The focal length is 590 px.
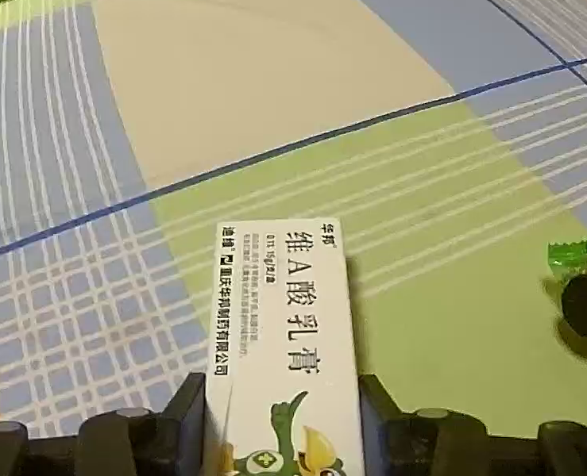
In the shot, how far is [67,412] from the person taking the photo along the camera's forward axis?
0.553ft

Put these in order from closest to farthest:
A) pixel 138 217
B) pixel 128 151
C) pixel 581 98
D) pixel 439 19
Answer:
1. pixel 138 217
2. pixel 128 151
3. pixel 581 98
4. pixel 439 19

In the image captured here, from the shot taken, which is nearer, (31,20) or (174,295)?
(174,295)

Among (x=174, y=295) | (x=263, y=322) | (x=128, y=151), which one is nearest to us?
(x=263, y=322)

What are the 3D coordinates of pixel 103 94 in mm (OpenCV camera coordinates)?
(-90, -69, 266)

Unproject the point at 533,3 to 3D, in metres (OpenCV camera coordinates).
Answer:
(0.149, -0.146, 0.327)

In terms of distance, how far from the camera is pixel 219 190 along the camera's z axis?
22.7cm

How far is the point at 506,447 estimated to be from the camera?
0.094 metres

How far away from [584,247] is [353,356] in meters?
0.089

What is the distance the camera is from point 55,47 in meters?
0.295

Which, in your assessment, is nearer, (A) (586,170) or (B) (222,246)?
(B) (222,246)

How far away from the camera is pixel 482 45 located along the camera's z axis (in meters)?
0.292

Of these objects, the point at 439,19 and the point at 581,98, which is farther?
the point at 439,19

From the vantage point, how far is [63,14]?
31.6 centimetres

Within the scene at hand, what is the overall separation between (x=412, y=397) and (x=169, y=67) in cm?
19.6

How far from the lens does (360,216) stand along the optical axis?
218 mm

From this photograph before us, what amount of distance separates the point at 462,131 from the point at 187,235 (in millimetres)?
126

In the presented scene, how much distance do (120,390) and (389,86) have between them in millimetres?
180

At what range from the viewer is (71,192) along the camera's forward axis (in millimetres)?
227

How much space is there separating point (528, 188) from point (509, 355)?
79mm

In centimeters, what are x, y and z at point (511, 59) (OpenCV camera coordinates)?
(11.3, -9.3, 28.5)

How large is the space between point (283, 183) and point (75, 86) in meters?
0.123

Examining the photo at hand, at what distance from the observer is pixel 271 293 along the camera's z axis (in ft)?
0.526
